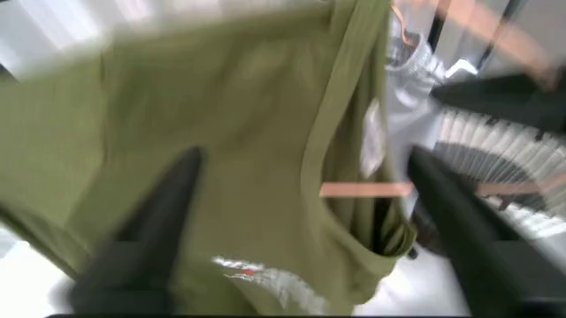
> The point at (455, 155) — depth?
110.7 cm or so.
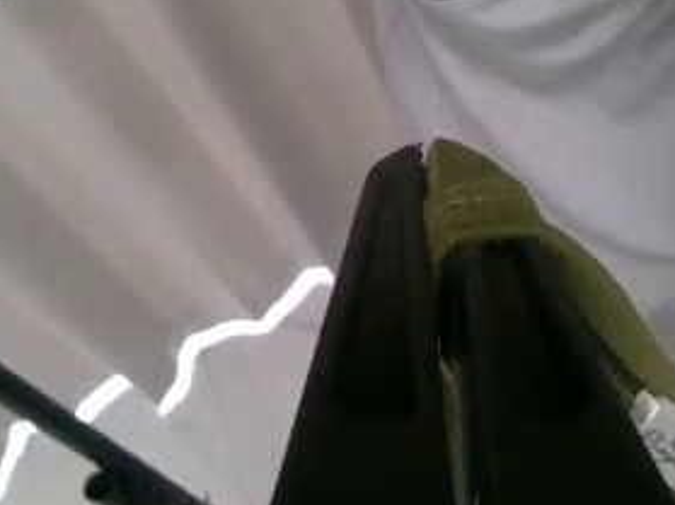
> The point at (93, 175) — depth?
117.3 cm or so.
